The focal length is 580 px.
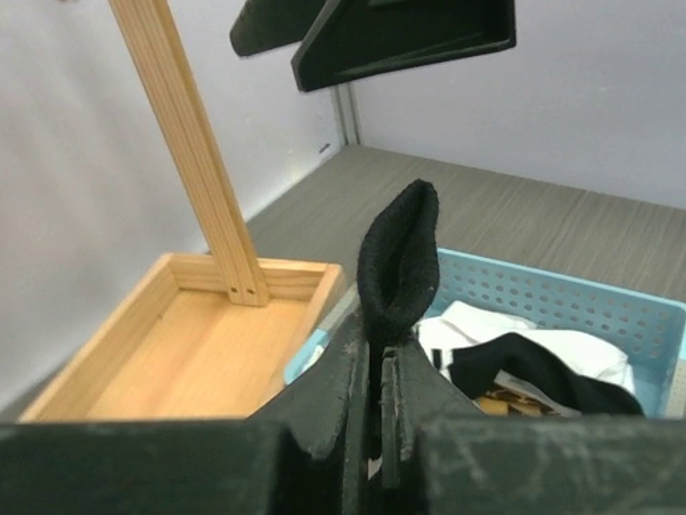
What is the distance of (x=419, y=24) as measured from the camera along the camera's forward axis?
203mm

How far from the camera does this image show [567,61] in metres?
0.709

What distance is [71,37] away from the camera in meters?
0.614

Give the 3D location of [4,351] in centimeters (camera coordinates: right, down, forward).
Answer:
(-36.5, 10.3, 64.4)

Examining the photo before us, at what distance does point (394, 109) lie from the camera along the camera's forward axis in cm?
92.1

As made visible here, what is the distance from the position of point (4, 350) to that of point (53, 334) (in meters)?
0.053

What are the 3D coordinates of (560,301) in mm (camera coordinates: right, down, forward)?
(205, 41, 526)

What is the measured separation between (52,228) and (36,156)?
0.265ft

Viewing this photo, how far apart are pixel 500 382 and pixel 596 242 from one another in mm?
268

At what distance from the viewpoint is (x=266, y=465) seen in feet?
0.112

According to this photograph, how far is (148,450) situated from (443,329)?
0.529 m

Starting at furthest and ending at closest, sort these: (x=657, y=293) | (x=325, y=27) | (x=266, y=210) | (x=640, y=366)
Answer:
(x=266, y=210) → (x=657, y=293) → (x=640, y=366) → (x=325, y=27)

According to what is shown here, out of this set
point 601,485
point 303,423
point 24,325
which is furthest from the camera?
point 24,325

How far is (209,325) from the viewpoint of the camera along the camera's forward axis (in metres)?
0.669

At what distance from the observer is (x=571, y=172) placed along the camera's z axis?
78.3cm

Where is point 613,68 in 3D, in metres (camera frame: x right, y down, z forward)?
(0.331, -0.231, 0.678)

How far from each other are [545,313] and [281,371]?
0.844ft

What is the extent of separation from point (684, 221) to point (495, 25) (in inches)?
23.32

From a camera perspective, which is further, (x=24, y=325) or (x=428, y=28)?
(x=24, y=325)

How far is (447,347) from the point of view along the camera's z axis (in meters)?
0.526

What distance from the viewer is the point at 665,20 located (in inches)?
24.27

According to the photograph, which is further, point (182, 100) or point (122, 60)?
point (122, 60)

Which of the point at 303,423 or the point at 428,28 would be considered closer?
the point at 303,423
